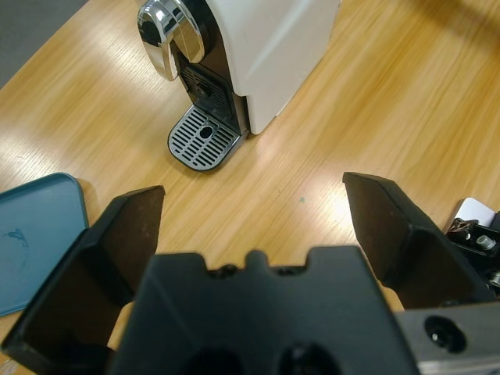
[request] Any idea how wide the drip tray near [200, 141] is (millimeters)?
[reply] 84 millimeters
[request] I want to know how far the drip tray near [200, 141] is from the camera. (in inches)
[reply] 12.3 inches
